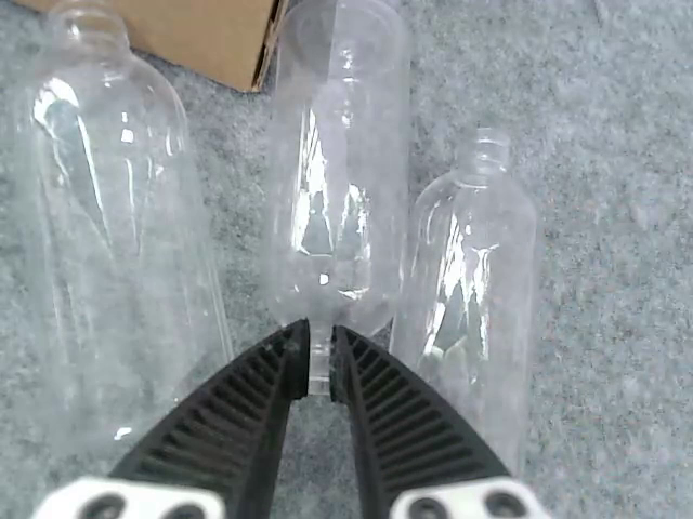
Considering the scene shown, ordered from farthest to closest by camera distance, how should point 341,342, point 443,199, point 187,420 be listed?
point 443,199
point 341,342
point 187,420

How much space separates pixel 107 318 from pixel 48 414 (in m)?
0.03

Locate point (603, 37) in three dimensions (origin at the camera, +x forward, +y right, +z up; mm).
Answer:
(230, 116, 104)

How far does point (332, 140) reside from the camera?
0.15 m

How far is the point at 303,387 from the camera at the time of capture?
123mm

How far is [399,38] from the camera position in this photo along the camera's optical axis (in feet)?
0.61

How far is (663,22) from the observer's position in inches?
9.69

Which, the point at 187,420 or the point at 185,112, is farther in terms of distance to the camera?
the point at 185,112

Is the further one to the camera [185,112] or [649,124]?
[649,124]

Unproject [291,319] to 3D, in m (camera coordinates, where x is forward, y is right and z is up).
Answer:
(0.145, -0.019, -0.018)

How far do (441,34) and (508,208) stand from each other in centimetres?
7.8

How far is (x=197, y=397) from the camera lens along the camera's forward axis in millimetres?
97

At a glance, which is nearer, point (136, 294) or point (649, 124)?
point (136, 294)

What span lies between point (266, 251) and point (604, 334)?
0.14 metres

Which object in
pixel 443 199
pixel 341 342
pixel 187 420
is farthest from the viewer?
pixel 443 199

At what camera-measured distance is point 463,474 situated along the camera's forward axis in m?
0.08

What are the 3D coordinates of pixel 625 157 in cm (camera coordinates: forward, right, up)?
(21.8, 12.0, 4.6)

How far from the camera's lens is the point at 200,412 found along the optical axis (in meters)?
0.09

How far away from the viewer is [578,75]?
22.0 centimetres

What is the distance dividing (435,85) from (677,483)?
18.3cm

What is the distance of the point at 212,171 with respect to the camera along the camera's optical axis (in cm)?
15.9

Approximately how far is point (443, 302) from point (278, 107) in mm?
86

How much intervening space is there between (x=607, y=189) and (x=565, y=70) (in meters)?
0.06
